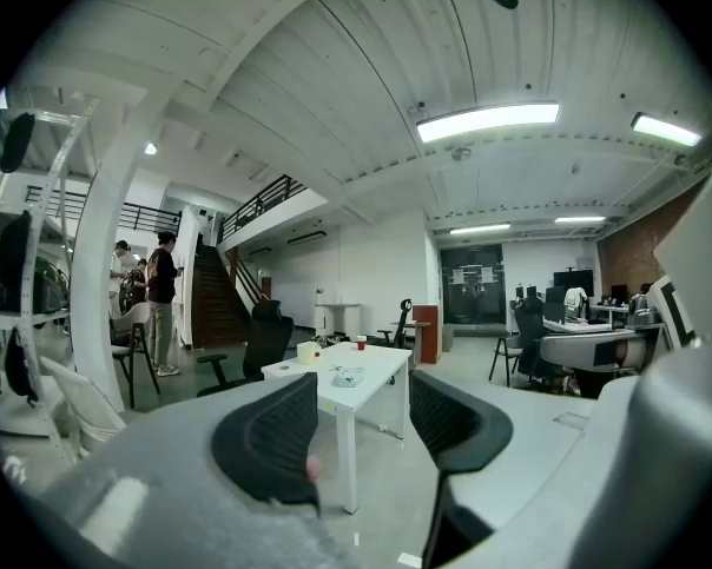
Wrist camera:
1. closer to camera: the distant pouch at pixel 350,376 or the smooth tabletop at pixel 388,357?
The distant pouch
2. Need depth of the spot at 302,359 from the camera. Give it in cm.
~97.3 centimeters
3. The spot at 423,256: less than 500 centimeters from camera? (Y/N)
Y
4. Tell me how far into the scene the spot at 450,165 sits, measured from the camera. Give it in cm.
~170.3 centimeters
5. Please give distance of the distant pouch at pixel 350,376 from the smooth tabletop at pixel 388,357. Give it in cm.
~42.8 centimeters
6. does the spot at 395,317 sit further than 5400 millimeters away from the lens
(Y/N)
N
